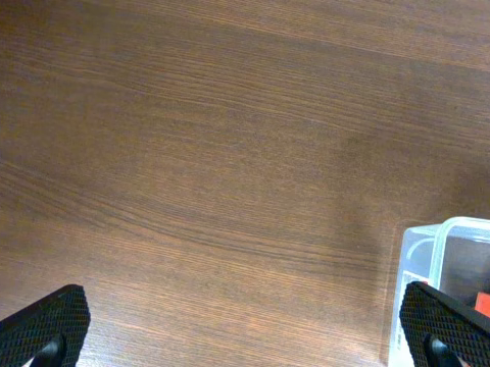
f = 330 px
does the container located at (457, 253) fall within 20 cm of gripper tips
Return a boolean.
Answer:
false
